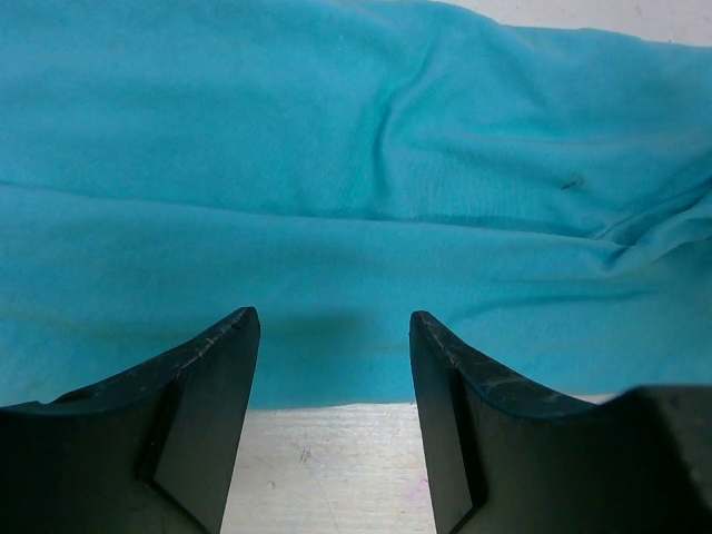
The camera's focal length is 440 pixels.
Q1. Depth reading at the teal cloth located at (x=339, y=167), in cm? Roughly is fine. Tell me briefly.
A1. Roughly 20 centimetres.

